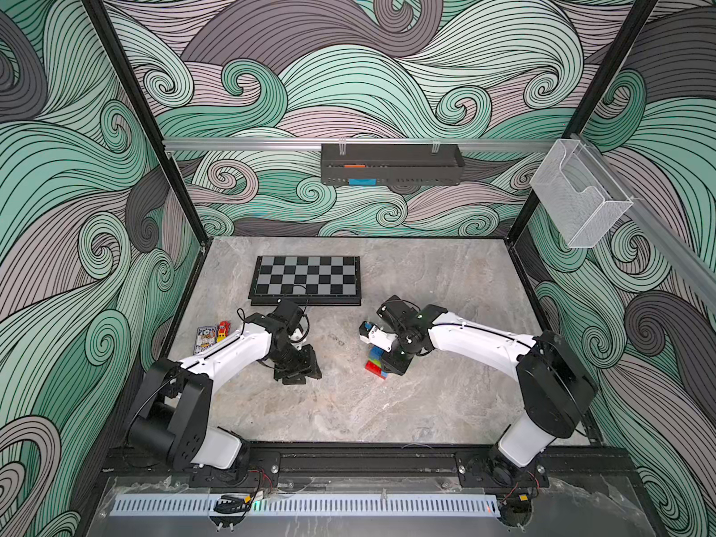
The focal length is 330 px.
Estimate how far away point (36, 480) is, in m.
0.593
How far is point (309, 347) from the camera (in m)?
0.784
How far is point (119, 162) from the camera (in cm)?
82.0
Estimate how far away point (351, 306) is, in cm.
103.0
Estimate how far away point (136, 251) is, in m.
0.886
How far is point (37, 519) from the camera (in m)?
0.595
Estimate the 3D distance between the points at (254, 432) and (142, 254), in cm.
57.3
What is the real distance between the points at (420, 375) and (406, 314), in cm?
28.3
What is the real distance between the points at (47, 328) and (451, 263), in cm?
110.0
